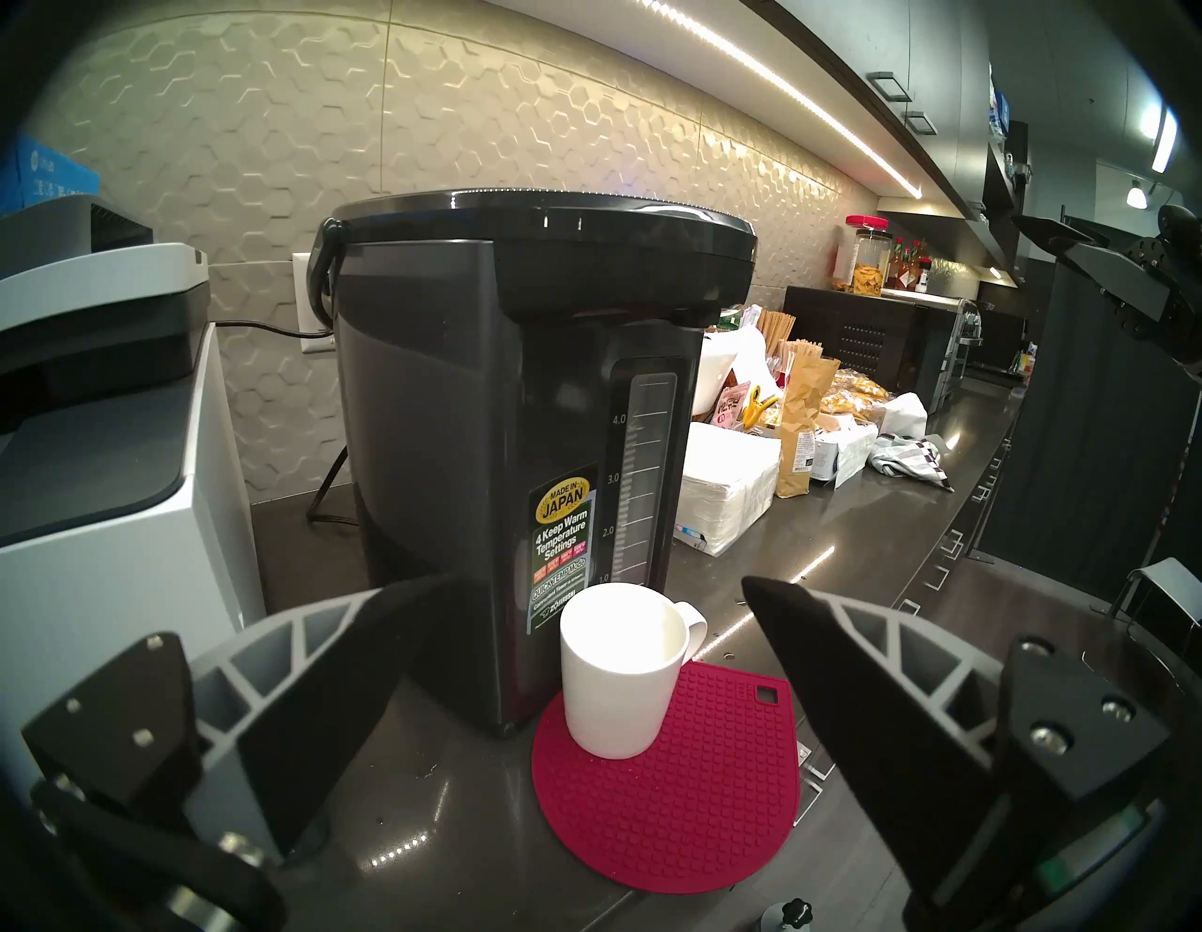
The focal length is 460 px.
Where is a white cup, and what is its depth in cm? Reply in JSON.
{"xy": [619, 677], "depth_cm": 24.8}
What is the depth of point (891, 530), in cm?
61.1
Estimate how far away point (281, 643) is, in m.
0.070
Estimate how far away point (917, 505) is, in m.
0.694
